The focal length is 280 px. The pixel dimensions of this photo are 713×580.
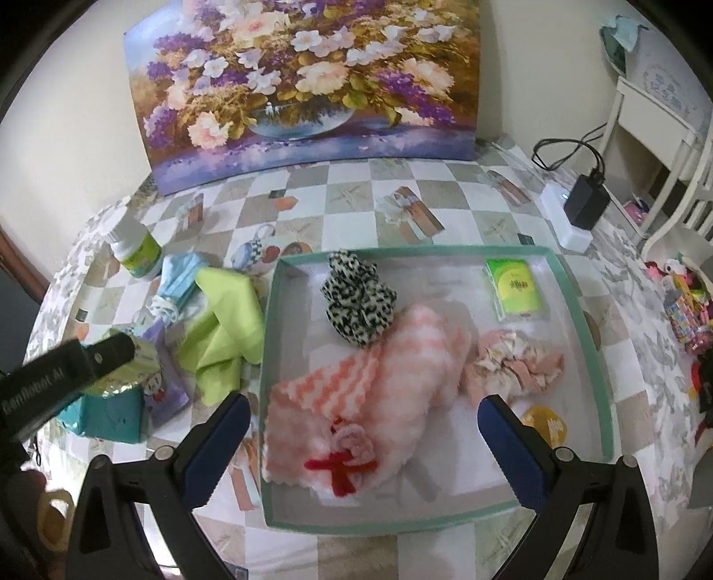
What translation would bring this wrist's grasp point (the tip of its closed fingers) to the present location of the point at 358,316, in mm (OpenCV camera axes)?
(-3, -35, 79)

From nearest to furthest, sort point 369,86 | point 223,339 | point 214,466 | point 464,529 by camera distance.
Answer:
point 214,466 → point 464,529 → point 223,339 → point 369,86

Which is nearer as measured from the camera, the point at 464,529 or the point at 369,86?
the point at 464,529

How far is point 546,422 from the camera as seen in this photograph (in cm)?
17.6

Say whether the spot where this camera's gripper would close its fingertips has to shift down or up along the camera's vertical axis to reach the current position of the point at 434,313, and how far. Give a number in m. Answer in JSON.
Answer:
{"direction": "up", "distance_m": 0.037}

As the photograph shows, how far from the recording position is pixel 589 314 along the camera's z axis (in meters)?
0.243

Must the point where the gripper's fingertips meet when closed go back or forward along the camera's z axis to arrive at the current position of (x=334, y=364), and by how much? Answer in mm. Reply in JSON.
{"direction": "forward", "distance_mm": 92}

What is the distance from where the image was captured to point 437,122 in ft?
1.136

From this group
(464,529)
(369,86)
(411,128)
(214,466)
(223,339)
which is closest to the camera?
(214,466)

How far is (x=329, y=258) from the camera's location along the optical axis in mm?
234

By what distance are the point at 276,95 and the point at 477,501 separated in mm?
553

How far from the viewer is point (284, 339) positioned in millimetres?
243

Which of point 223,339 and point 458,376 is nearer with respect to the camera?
point 458,376

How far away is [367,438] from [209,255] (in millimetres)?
291

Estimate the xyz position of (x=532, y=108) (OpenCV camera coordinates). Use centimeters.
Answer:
(34.4, -41.4, 35.0)

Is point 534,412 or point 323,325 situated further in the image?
point 323,325

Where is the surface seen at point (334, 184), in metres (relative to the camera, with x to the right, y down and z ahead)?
(-0.038, -0.184, 0.357)

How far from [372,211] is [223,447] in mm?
306

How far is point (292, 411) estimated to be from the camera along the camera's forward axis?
0.651 feet

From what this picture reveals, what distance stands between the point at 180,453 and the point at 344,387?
14.7 centimetres

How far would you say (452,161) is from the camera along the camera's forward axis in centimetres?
39.2

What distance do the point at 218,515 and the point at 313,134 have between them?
503 millimetres

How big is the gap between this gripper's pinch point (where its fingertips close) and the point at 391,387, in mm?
63

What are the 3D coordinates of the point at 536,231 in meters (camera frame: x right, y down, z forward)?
(0.238, -0.112, 0.304)

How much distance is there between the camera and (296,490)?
7.06 inches

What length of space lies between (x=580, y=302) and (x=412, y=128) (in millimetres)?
351

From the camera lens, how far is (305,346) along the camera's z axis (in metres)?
0.239
